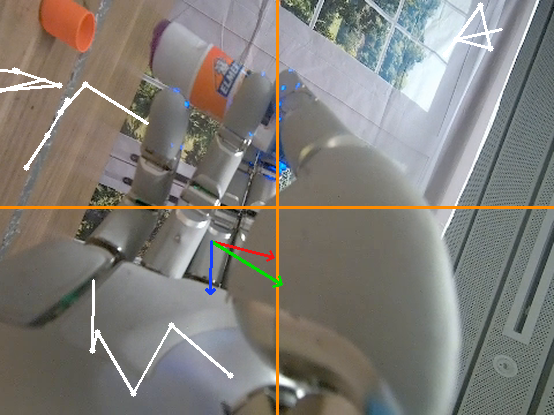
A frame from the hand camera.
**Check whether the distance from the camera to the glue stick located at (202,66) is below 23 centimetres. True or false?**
True.

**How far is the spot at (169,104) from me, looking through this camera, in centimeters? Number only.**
10.2

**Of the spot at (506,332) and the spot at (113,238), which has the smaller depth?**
spot at (113,238)

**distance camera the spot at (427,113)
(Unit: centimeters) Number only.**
74.5

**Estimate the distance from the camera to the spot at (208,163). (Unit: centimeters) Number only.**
10.6

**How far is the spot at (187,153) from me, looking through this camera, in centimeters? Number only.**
52.2

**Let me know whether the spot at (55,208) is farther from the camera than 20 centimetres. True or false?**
True.

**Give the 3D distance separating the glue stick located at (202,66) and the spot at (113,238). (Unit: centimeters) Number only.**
7.9

